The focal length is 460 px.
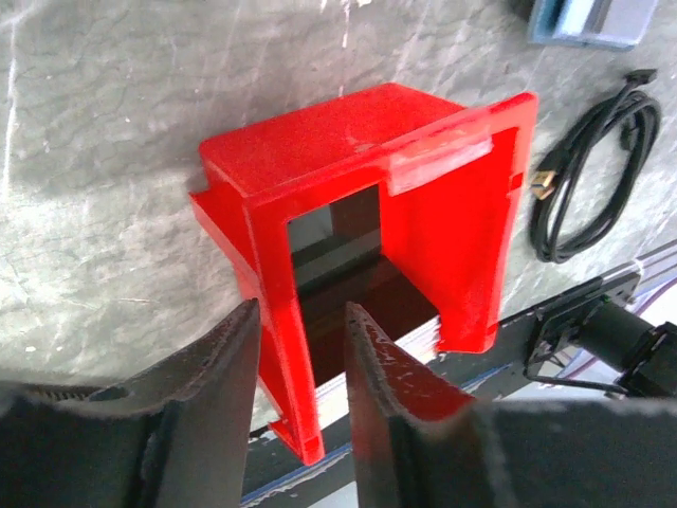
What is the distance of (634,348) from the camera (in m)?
0.478

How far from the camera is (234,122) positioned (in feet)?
0.632

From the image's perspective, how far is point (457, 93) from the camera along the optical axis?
0.260 metres

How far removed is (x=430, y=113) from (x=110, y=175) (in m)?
0.128

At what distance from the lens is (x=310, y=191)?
0.131 m

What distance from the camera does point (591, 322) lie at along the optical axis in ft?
1.682

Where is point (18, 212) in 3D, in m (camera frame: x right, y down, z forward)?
(-0.117, -0.015, 0.161)

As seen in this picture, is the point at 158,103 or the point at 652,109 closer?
the point at 158,103

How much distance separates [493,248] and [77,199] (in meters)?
0.176

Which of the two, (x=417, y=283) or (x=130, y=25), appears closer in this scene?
(x=130, y=25)

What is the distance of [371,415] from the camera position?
84 millimetres

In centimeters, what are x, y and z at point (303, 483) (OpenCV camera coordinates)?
(-2.9, 18.3, 36.2)

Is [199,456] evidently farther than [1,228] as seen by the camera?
No

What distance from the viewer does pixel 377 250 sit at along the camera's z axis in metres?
0.277

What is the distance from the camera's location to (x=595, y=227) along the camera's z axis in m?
0.436

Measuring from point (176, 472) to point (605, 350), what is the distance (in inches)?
21.27

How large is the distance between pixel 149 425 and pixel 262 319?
0.373 feet

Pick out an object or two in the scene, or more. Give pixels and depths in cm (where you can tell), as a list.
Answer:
- blue card holder (588, 16)
- red wall (281, 318): 14.9 cm
